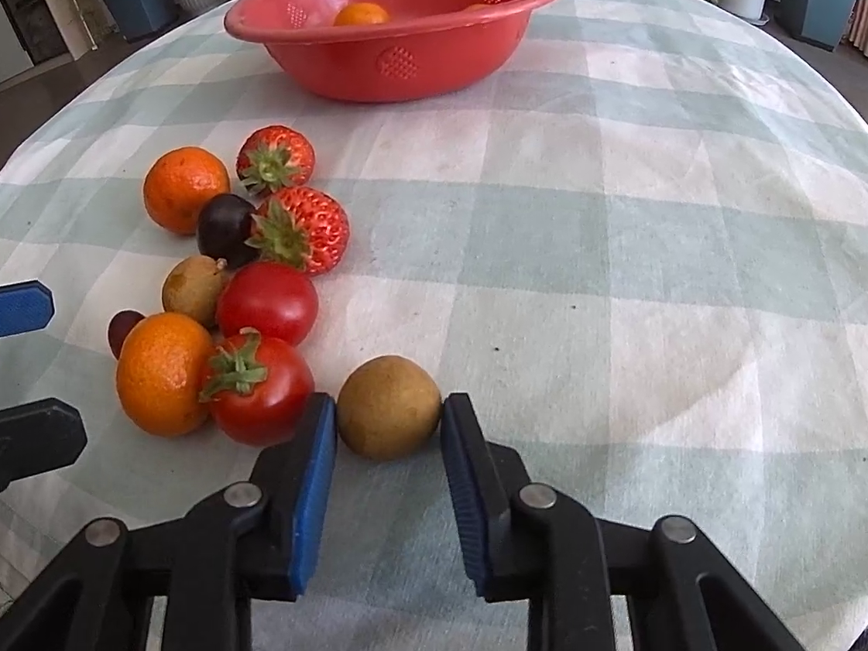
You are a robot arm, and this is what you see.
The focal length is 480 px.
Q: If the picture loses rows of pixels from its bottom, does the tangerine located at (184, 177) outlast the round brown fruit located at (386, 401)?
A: yes
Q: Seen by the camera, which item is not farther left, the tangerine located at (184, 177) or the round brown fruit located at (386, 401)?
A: the round brown fruit
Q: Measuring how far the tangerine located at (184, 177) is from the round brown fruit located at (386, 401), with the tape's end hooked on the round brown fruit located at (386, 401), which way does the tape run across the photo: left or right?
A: left
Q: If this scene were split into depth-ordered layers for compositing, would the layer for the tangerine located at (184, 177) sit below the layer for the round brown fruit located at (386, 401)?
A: yes
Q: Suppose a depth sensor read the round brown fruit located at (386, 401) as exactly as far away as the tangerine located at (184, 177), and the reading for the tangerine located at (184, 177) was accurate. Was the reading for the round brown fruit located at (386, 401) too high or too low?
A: too high
